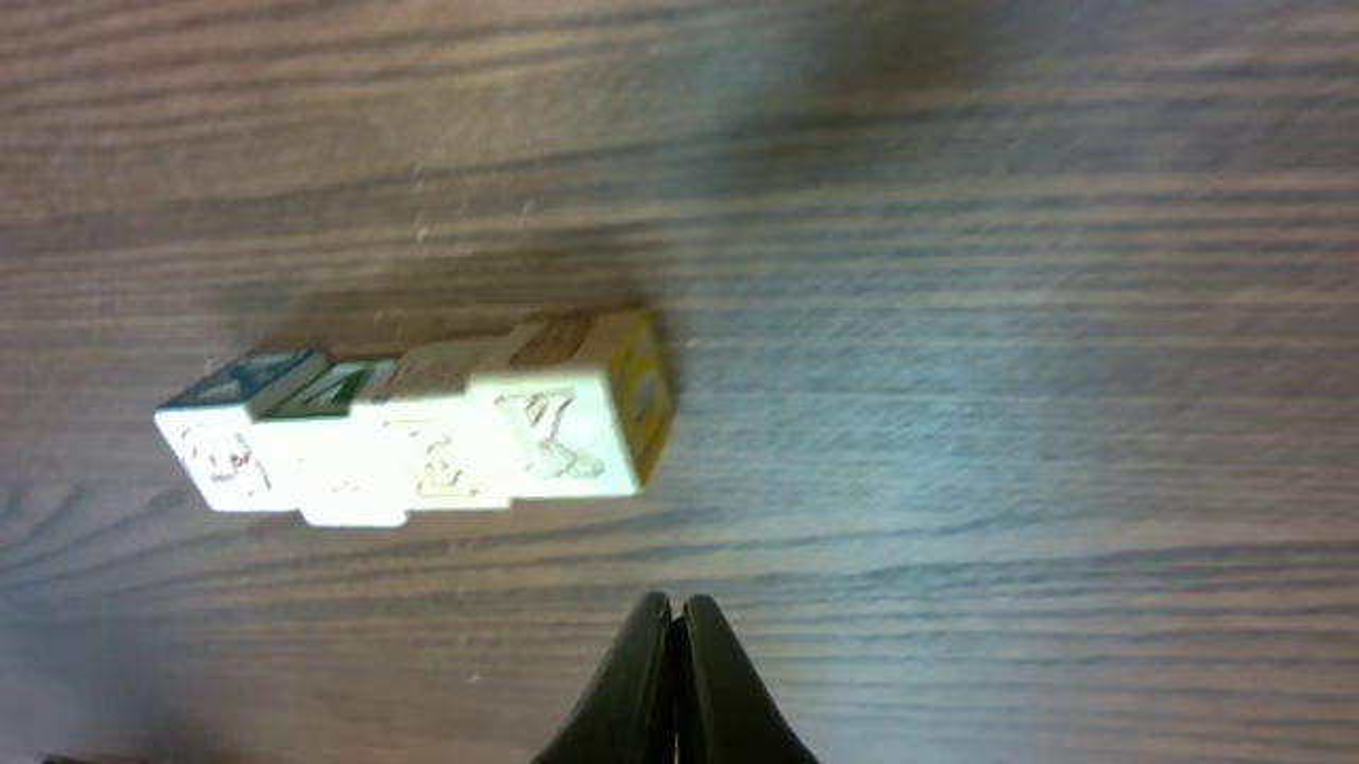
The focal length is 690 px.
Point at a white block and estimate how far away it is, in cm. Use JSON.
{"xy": [204, 417], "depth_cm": 15.8}
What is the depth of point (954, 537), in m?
0.162
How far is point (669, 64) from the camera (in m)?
0.125
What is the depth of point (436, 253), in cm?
15.7
